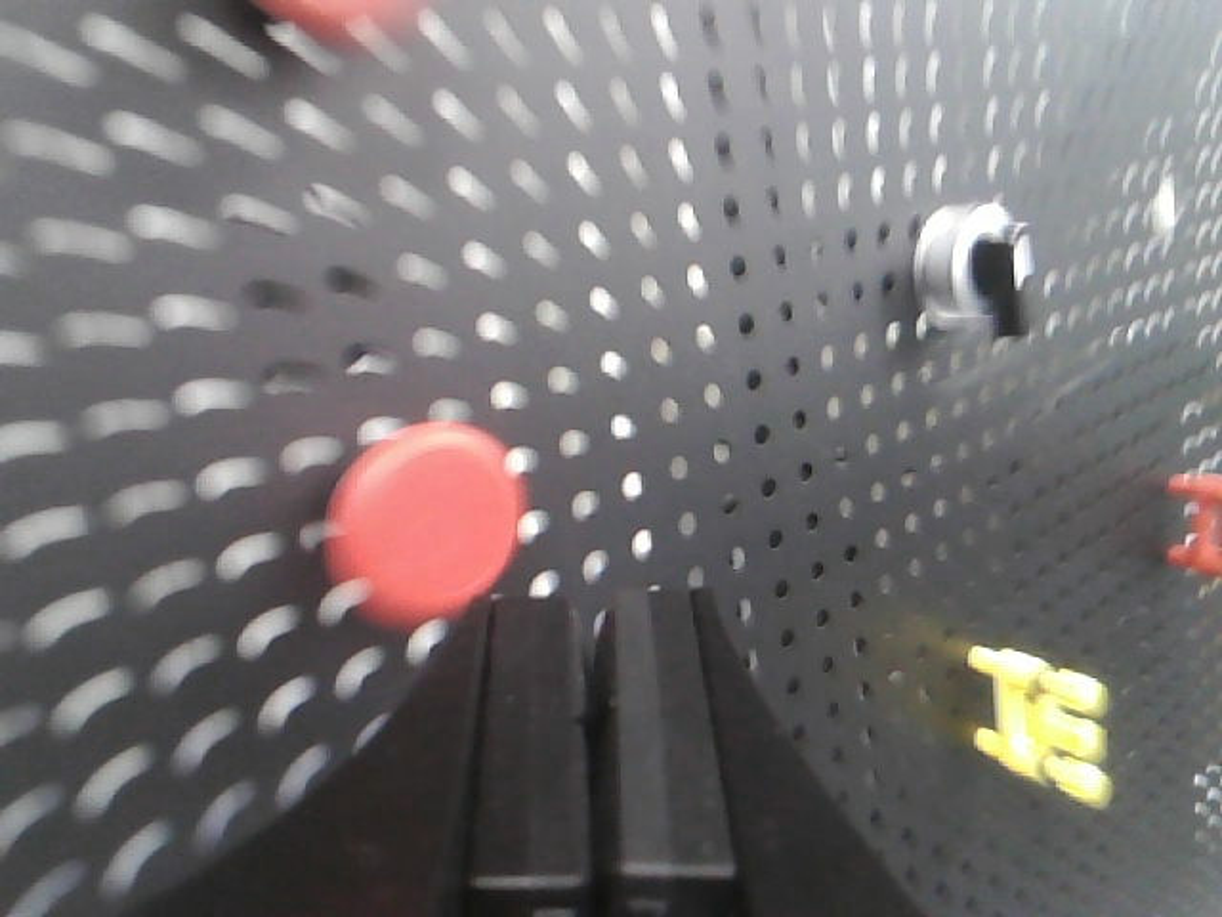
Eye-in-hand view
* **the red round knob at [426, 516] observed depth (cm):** 18.5
